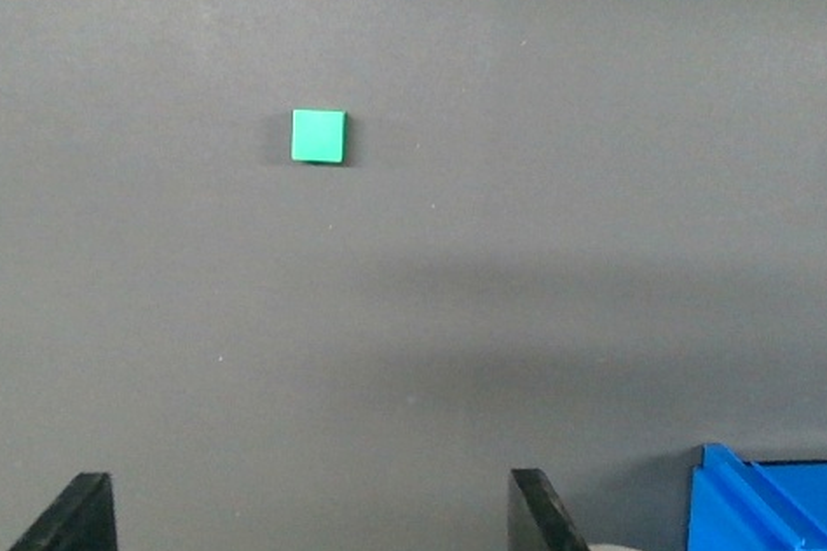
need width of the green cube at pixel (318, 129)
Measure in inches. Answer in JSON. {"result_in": 1.5}
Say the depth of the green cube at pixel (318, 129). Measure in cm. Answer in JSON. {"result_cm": 48.0}
